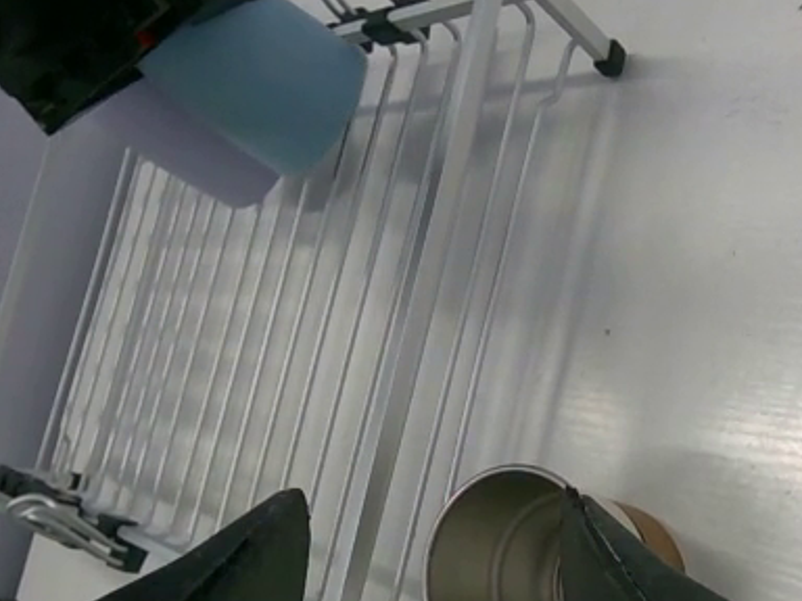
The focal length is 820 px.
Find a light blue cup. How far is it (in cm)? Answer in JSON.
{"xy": [260, 71], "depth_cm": 37.6}
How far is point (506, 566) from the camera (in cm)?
33.4
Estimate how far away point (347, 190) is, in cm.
52.0
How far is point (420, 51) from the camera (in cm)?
49.7
